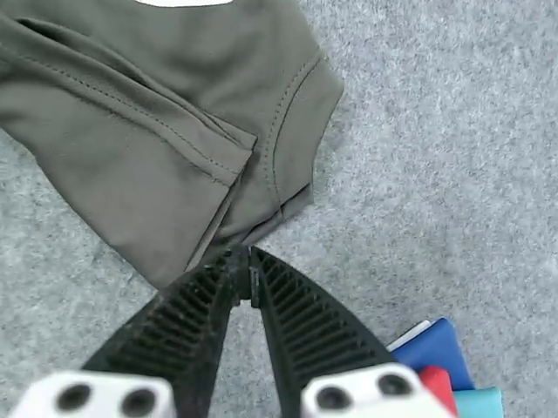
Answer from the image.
Tell me how far into the scene the spot at pixel (105,188) sits, measured from the camera. Tell me briefly.
Answer:
About 0.211 m from the camera.
Check if the spot at pixel (144,334) is closer to camera than the spot at pixel (530,266). Yes or no?
Answer:
Yes
Tell me the distance between the spot at pixel (489,244) and the spot at pixel (70,266). Tell me briefly.
Answer:
I'd say 0.253 m.
Measured from the camera, is the spot at pixel (199,154) farther than the spot at pixel (489,244)? Yes or no?
Answer:
No
Can you tell how far the spot at pixel (438,346) is from the camera? Tell me briefly.
Answer:
Somewhere near 0.234 m.
Camera distance of the spot at pixel (70,266)? Tell me briefly.
Answer:
I'd estimate 0.218 m.
Calculate the distance from the spot at pixel (144,334) to the spot at pixel (530,266). Tell me briefly.
Answer:
About 0.264 m.
What's the distance between the spot at pixel (199,154) and the spot at pixel (438,346)? Tell me briefly.
Answer:
About 0.177 m apart.
